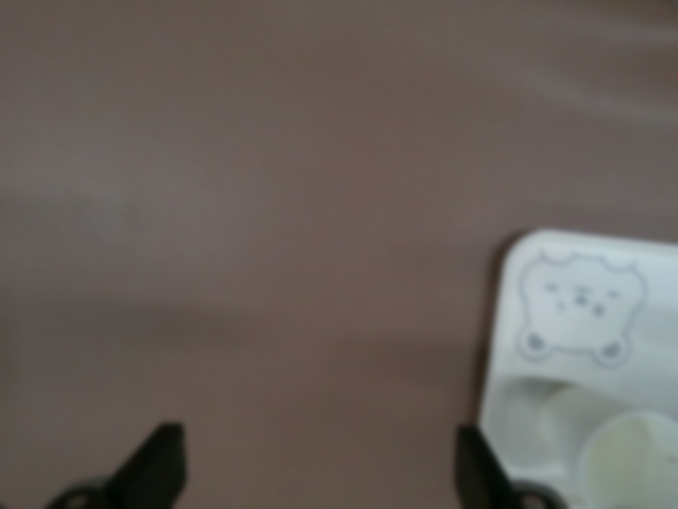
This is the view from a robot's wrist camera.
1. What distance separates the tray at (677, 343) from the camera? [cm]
About 36.9 cm.
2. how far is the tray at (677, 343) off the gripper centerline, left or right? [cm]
Right: 27.6 cm.
